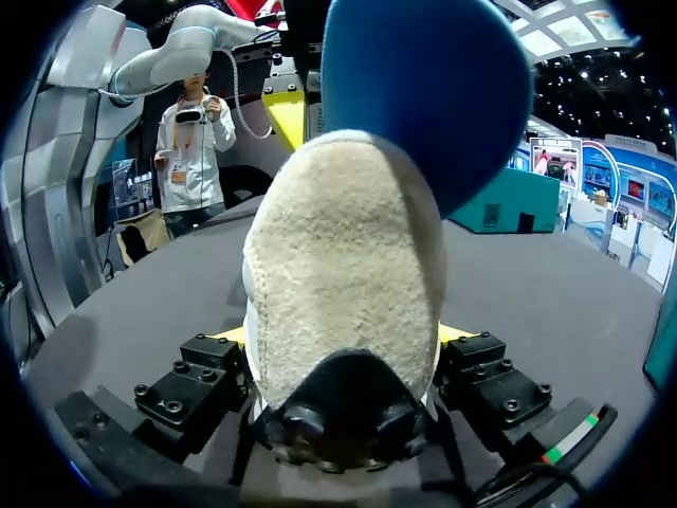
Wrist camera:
which farther the spot at pixel (177, 324) vs the spot at pixel (505, 389) ... spot at pixel (177, 324)
depth to the spot at pixel (183, 198) (cm) ... 100.7
range delta the spot at pixel (513, 274) minus the spot at pixel (260, 269) (cm) ... 17.1
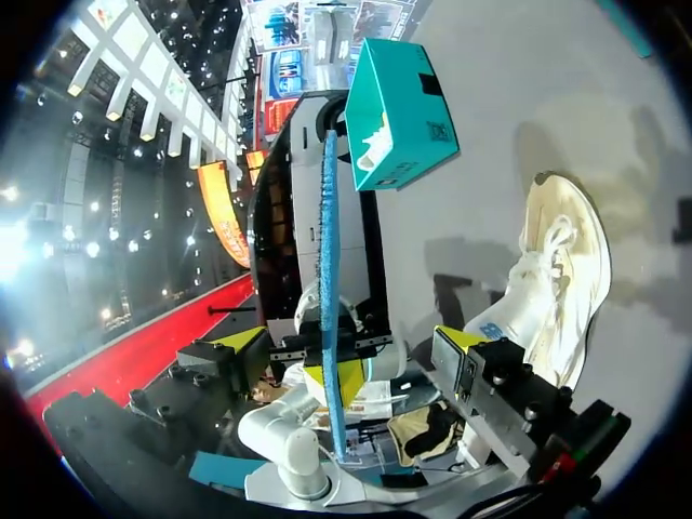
which farther the spot at pixel (244, 77) vs the spot at pixel (362, 226) ... spot at pixel (244, 77)
depth to the spot at pixel (185, 280) (cm) ... 526.7
range delta the spot at pixel (241, 191) minus the spot at pixel (435, 200) (cm) ... 579.0
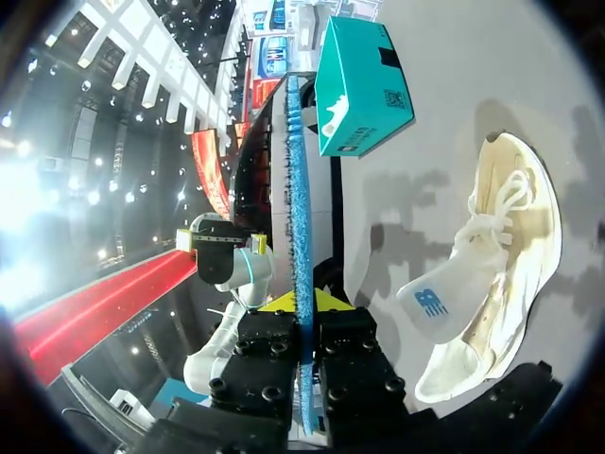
which farther the spot at pixel (442, 360) vs the spot at pixel (428, 186) ... spot at pixel (428, 186)
depth to the spot at pixel (181, 353) (cm) ... 477.7
range delta the spot at pixel (181, 220) minus the spot at pixel (395, 279) (cm) ... 537.8
